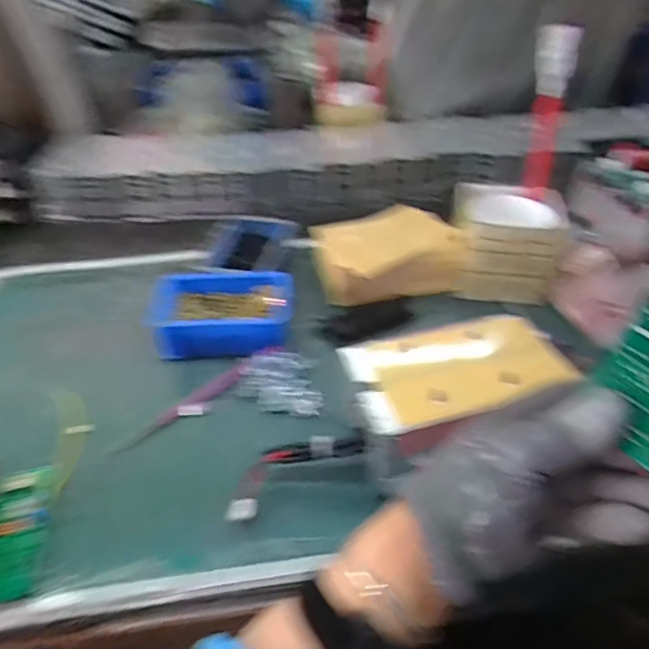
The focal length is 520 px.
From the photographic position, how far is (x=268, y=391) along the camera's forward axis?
0.541m

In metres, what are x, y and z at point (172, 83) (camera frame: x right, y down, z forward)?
(-0.288, -0.456, 0.975)

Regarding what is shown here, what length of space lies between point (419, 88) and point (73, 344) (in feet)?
3.025

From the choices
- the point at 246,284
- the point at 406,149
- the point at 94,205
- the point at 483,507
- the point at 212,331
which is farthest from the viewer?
the point at 406,149

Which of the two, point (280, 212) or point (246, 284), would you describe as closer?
point (246, 284)

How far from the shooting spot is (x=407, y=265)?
629mm

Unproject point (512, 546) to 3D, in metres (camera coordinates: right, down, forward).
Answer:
(0.096, 0.114, 0.264)

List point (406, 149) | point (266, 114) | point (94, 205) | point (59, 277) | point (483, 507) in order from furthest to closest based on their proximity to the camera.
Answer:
point (266, 114), point (406, 149), point (94, 205), point (59, 277), point (483, 507)

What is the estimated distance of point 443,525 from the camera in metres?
0.256

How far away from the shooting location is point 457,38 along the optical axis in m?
1.000

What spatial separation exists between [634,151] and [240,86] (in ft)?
2.366

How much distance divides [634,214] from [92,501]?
2.471 ft

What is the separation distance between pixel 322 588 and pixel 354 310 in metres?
0.434

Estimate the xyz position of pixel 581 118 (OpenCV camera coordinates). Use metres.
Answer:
(0.533, -0.426, 1.069)

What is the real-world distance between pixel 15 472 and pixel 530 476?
0.445m

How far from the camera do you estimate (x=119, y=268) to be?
72.5 centimetres

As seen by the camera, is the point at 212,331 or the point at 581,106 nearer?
the point at 212,331

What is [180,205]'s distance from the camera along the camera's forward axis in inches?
32.55

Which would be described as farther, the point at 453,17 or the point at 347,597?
the point at 453,17

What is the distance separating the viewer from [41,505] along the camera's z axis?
44.3 cm

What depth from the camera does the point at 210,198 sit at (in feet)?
2.729

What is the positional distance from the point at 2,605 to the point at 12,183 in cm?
67.5

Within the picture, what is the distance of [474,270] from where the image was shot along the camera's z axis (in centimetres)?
66.1
